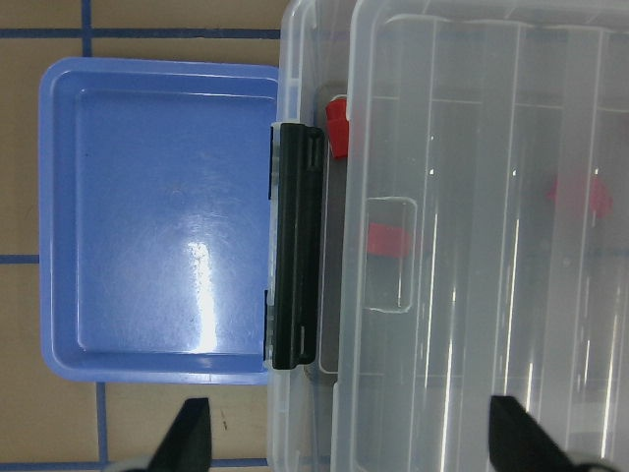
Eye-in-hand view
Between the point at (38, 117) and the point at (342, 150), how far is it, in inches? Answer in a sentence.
As the crow flies, the point at (342, 150) to the point at (38, 117) is 12.0 inches.
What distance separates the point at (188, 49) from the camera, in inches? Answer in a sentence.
Looking through the camera, the point at (188, 49) is about 18.9 inches away.
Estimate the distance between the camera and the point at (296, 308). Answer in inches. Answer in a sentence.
Seen from the camera, the point at (296, 308) lies at a depth of 13.0 inches.
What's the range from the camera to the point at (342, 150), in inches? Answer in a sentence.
The image puts the point at (342, 150) at a depth of 18.0 inches.
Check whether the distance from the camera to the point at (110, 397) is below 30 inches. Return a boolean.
true
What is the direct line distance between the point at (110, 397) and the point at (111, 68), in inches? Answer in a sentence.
The actual distance between the point at (110, 397) and the point at (111, 68) is close to 13.7 inches.
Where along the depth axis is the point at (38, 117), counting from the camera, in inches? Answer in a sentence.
Measured from the camera, the point at (38, 117) is 17.9 inches away.
